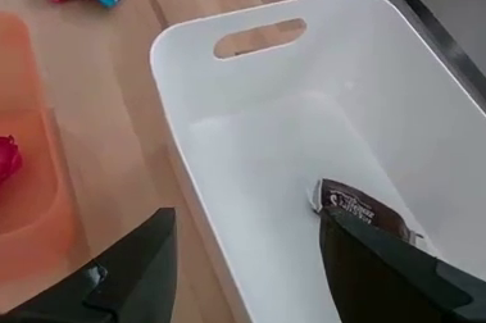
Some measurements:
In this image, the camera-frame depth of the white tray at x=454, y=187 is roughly 0.218 metres.
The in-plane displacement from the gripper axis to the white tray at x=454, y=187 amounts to 0.112 metres right and 0.035 metres down.
